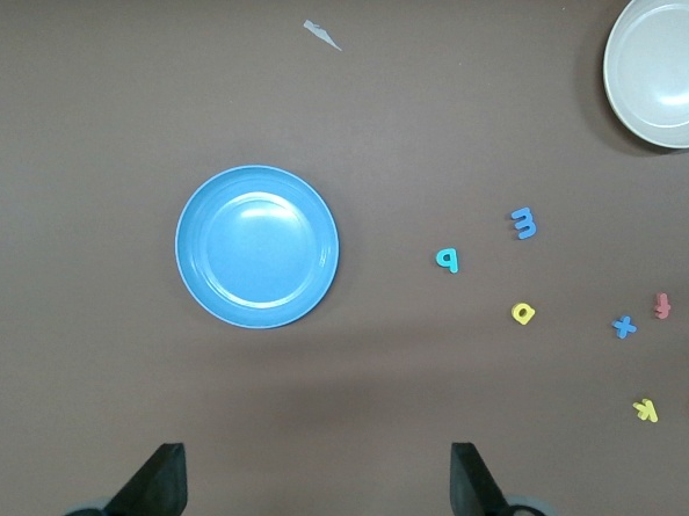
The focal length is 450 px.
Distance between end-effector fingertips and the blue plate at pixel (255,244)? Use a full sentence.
The gap from the gripper tips to the blue plate at pixel (255,244) is around 0.422 m.
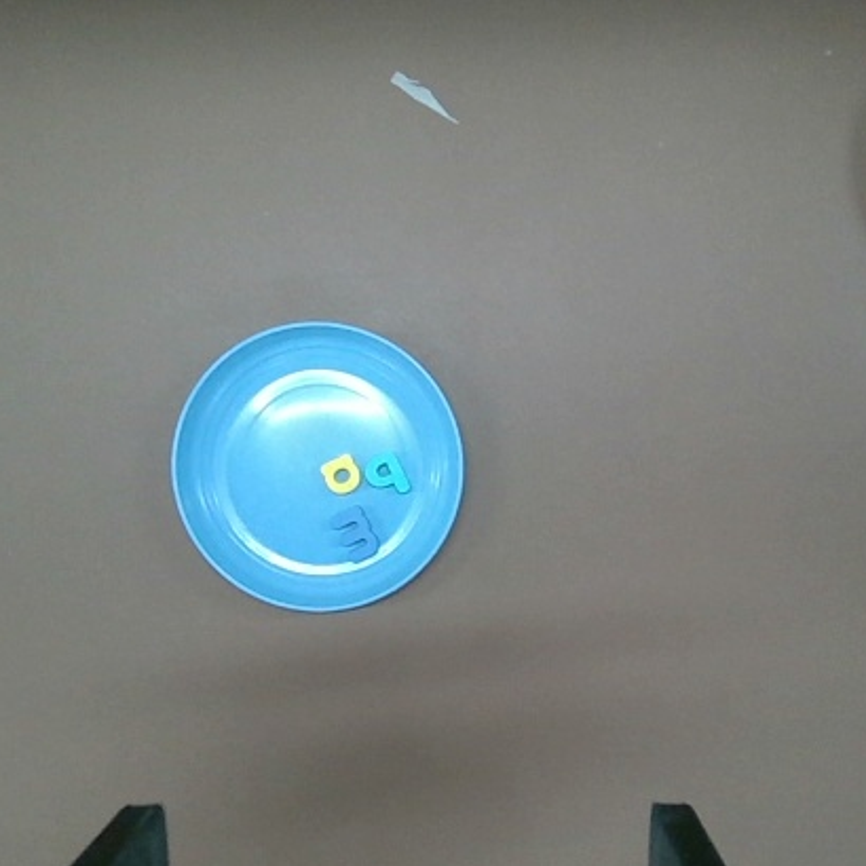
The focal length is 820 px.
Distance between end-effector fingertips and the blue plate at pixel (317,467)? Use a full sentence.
The gap from the gripper tips to the blue plate at pixel (317,467) is around 0.431 m.
